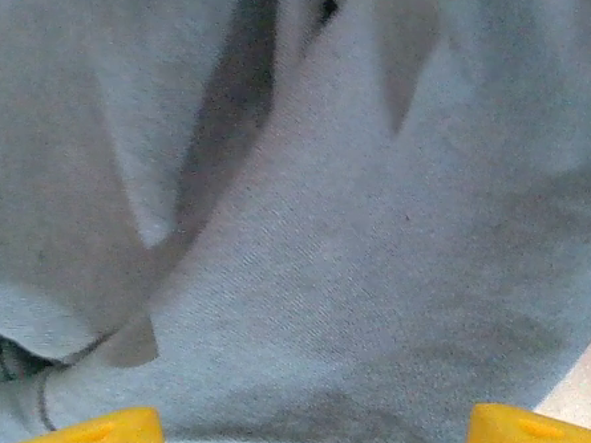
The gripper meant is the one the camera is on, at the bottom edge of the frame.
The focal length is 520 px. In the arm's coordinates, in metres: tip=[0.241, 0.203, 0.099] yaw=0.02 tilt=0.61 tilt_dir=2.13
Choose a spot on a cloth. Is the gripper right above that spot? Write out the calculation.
Cloth: at (279, 131)
Going straight down, the gripper lands at: (370, 381)
Gap right in the image ~ -0.013 m
Gap up in the image ~ 0.060 m
Image right, in the arm's axes = (cos(yaw), sin(yaw)) = (cos(0.02), sin(0.02)) = (1.000, 0.020)
Image up, in the arm's axes = (-sin(yaw), cos(yaw)) = (-0.020, 1.000)
Move = gap right * image right + gap up * image up = -0.013 * (1.000, 0.020) + 0.060 * (-0.020, 1.000) = (-0.014, 0.060) m
New position = tip + move = (0.241, 0.203) + (-0.014, 0.060) = (0.227, 0.263) m
Distance to move = sqrt((-0.014)**2 + 0.060**2) = 0.062 m
Lined up (within 0.02 m)? 0.062 >= 0.02, so no
